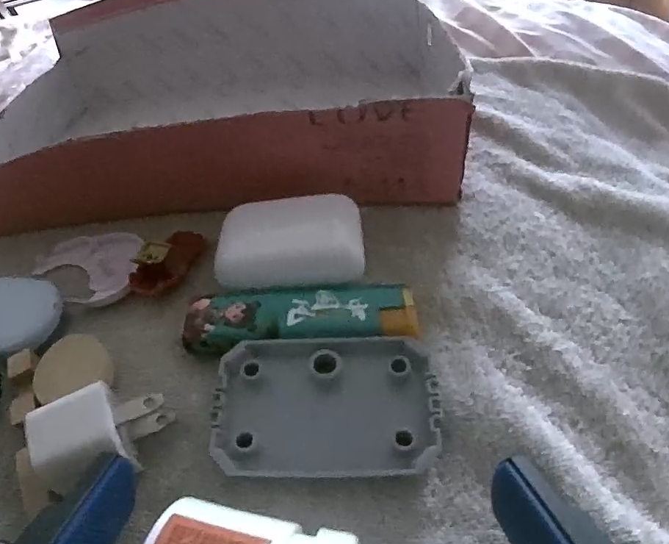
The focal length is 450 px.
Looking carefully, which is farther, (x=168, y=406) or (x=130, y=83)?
(x=130, y=83)

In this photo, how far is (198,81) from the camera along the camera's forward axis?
1.033 ft

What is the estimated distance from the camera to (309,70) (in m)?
0.310

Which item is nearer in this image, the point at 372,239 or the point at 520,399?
the point at 520,399

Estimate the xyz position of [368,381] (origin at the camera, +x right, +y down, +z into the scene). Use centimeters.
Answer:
(1.0, 3.2, 13.0)

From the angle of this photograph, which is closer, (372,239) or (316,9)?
(372,239)

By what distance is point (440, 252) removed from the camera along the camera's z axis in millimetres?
176

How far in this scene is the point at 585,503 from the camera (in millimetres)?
101

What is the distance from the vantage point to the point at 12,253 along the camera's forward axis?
0.658ft

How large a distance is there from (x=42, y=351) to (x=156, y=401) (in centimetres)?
7.2

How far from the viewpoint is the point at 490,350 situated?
143 millimetres

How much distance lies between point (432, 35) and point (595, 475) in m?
0.252

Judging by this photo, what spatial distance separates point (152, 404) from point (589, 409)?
13.7 cm

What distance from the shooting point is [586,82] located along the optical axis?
0.295 m

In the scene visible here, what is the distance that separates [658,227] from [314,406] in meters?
0.181

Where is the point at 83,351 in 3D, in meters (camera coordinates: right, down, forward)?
(-0.088, 0.026, 0.138)

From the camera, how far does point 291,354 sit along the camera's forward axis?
0.136 metres

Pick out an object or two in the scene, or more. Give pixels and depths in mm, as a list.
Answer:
- green tube (300, 322): 143 mm
- white plug (80, 432): 104 mm
- white case (289, 241): 158 mm
